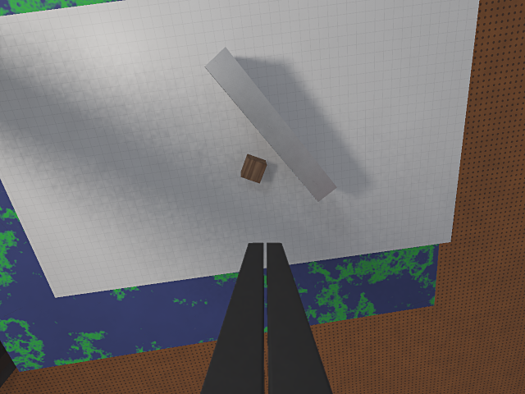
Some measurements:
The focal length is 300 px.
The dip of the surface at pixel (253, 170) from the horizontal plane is 0°.
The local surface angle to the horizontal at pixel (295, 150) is 0°.
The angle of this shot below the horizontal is 69°.
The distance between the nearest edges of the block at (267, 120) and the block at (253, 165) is 2.3 cm.
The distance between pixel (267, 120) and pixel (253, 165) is 9.3 cm.
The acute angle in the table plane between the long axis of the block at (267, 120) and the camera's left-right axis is 50°.
